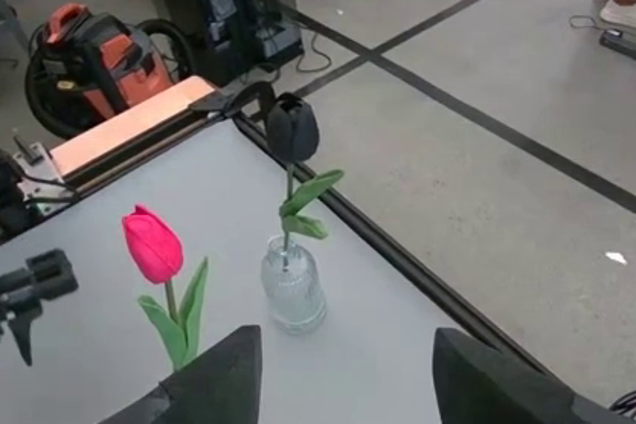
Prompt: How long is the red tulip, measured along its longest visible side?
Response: 1.7 inches

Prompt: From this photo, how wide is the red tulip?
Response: 1.0 inches

